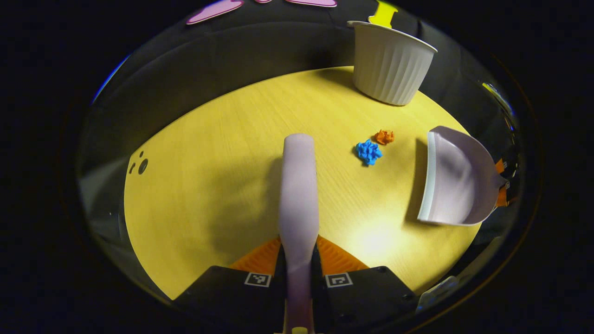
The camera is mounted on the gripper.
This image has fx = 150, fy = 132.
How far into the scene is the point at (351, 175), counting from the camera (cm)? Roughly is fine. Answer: 20 cm
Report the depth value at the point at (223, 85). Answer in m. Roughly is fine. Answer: 0.30 m
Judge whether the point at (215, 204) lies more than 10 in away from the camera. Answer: no
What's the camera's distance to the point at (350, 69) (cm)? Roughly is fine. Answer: 38 cm
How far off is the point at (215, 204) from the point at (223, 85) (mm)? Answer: 340 mm
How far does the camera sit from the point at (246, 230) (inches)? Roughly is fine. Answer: 7 in
